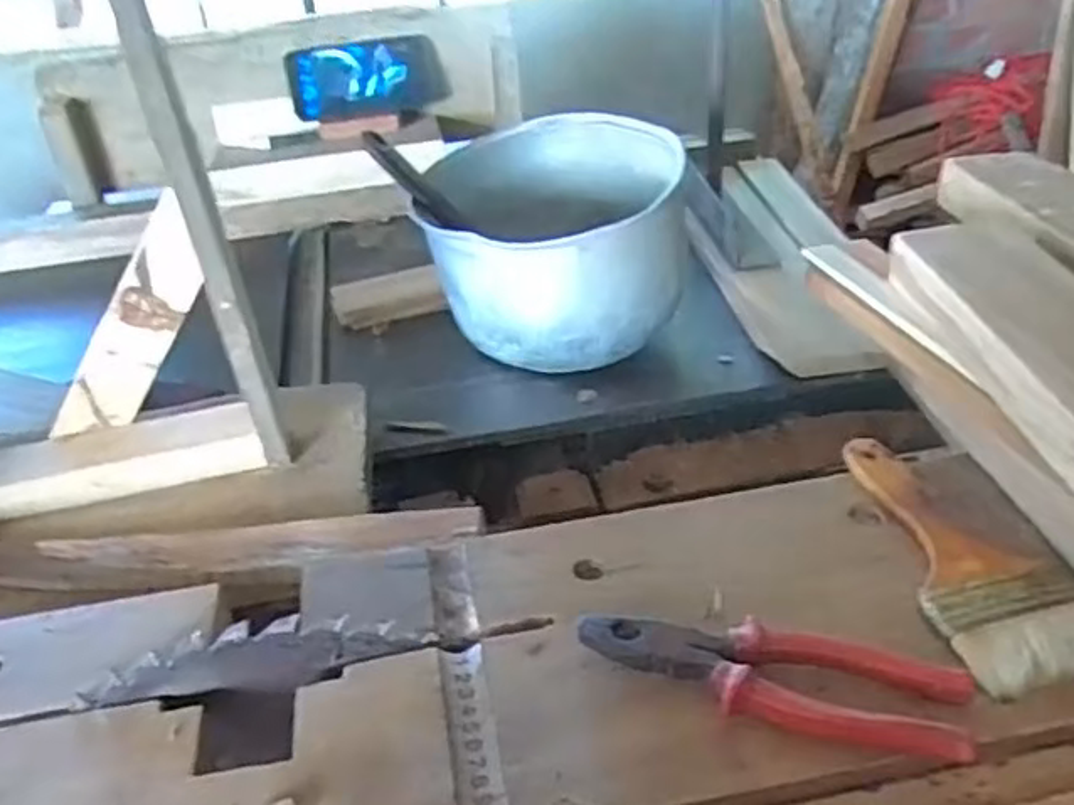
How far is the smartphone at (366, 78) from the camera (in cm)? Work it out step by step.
Edges: (288, 86), (444, 70)
Physical size across the view: about 19.0 cm
Apparent size = sqrt((444 - 288)^2 + (86 - 70)^2) = 157 px
Focal length: about 950 px
Depth = focal length * physical size / apparent size = 950 * 19.0 / 157 = 115.0 cm
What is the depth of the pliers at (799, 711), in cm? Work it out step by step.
Edges: (580, 642), (965, 731)
Physical size across the view: about 18.3 cm
Apparent size = sqrt((965 - 580)^2 + (731 - 642)^2) = 395 px
Depth = focal length * physical size / apparent size = 950 * 18.3 / 395 = 44.0 cm
